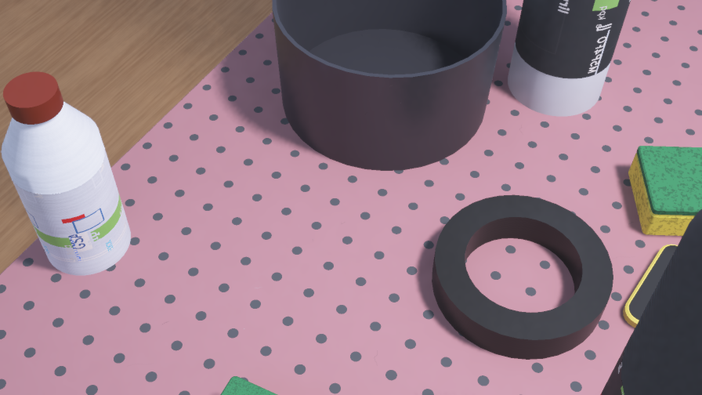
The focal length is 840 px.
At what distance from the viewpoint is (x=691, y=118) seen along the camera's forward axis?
66.4 cm

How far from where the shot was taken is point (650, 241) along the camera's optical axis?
58.5cm

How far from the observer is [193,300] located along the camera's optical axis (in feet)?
1.81

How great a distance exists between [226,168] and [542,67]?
0.25 m

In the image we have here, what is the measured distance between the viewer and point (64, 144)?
48.5 centimetres

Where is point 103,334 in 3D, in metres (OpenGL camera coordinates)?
(-0.158, -0.087, -0.534)

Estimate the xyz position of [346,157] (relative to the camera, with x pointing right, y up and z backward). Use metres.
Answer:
(-0.003, 0.029, -0.622)

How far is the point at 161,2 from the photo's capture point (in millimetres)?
1835

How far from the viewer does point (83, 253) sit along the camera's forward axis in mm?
545

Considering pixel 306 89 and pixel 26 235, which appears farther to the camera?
pixel 26 235

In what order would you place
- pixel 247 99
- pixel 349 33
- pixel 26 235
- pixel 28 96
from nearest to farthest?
pixel 28 96 < pixel 247 99 < pixel 349 33 < pixel 26 235

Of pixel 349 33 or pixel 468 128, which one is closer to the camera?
pixel 468 128

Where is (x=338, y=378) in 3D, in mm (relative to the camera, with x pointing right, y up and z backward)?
(-8, -112, -515)

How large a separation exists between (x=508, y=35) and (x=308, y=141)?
216mm

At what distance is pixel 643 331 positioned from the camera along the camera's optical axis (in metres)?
0.32

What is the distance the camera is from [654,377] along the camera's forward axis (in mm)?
311

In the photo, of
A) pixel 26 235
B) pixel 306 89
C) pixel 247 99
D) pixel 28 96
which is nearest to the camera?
pixel 28 96

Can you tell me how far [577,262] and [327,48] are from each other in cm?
28.5

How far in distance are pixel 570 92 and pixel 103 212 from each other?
358 mm

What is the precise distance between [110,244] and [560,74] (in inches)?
13.78

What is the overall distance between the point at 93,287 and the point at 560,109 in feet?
1.23

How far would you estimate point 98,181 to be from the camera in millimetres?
514

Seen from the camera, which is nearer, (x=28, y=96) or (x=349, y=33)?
(x=28, y=96)
